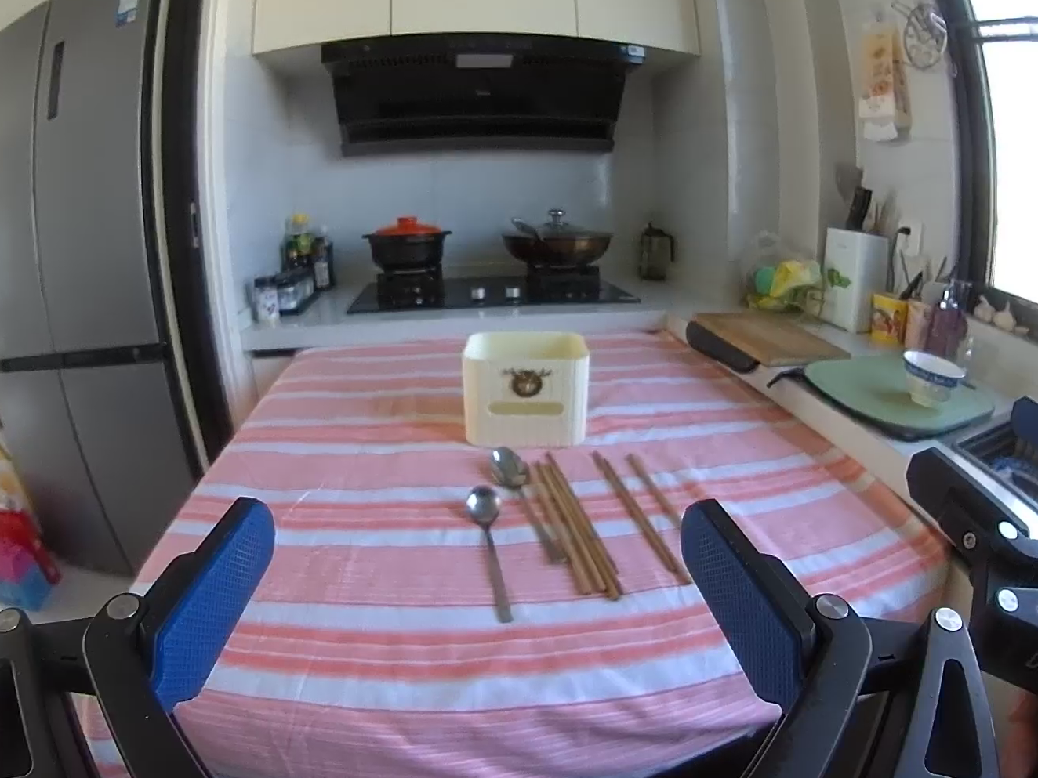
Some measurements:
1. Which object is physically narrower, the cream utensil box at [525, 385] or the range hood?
cream utensil box
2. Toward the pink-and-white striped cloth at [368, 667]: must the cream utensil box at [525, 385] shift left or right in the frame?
left
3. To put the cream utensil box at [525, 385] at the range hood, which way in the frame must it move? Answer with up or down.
up
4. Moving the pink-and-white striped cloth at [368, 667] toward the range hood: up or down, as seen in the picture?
up
